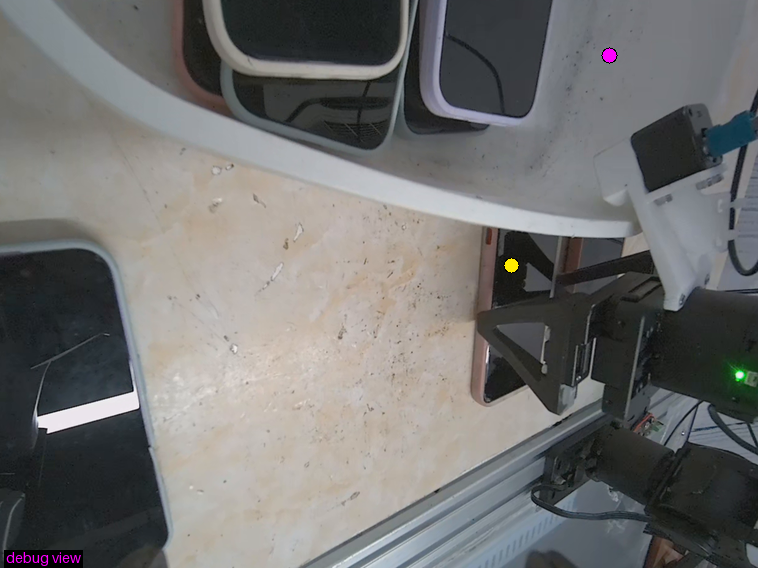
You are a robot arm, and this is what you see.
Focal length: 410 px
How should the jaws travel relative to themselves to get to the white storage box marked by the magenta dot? About 18.3cm right, 11.5cm up and 25.5cm forward.
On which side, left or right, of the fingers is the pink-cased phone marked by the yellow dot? Right, as far as I can tell.
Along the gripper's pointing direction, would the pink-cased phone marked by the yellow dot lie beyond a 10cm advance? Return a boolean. true
